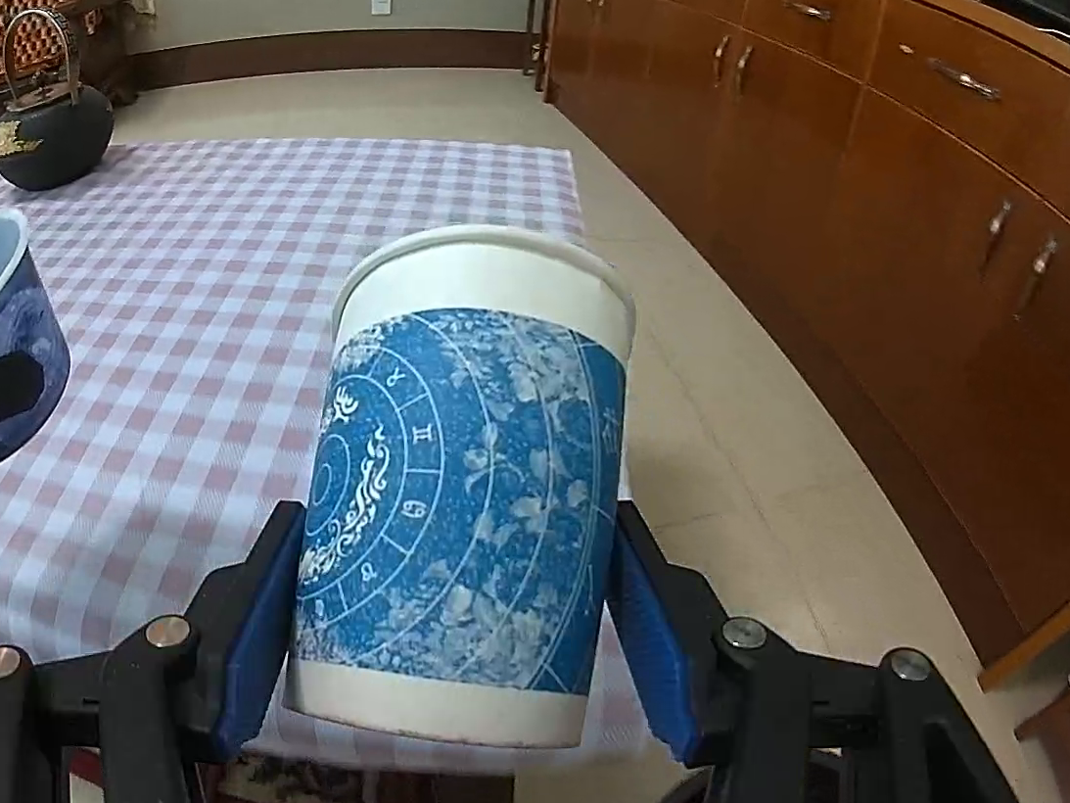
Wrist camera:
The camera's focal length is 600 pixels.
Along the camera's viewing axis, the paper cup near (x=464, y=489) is 0.085 meters out.
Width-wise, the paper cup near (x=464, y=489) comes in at 0.051 meters.
